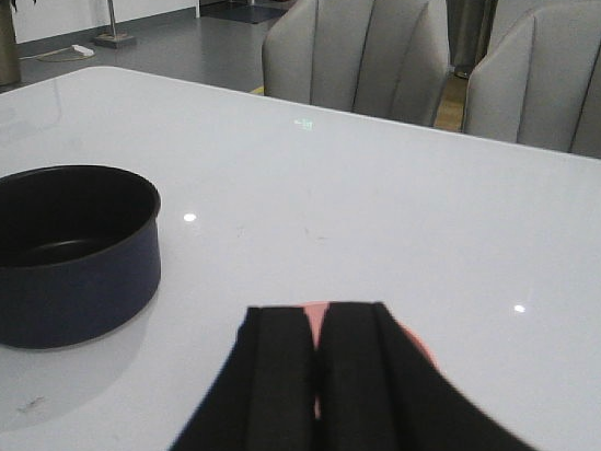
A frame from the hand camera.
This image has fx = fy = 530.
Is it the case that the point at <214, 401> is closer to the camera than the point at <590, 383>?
yes
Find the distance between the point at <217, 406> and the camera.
0.078m
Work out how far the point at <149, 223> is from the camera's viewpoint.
0.428m
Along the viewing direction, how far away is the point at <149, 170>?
0.700m
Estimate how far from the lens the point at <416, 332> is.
0.451m
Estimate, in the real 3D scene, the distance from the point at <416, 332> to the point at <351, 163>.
0.330m
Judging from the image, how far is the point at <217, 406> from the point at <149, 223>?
0.368m
